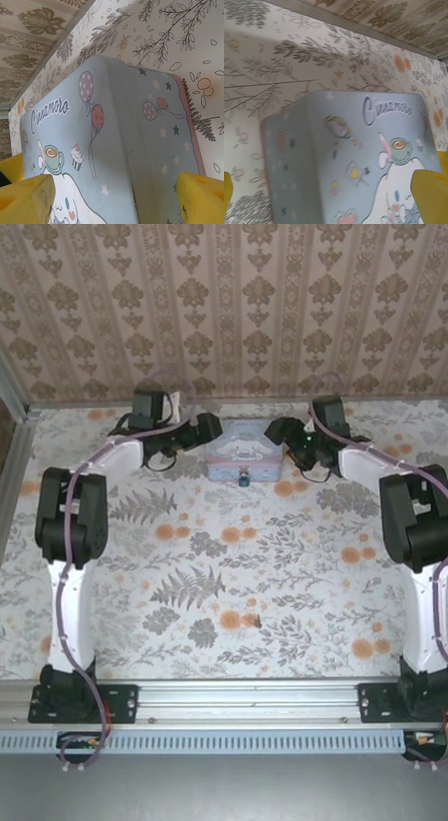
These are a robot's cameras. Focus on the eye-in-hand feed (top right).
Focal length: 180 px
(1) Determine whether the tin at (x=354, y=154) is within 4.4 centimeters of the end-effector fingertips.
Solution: Yes.
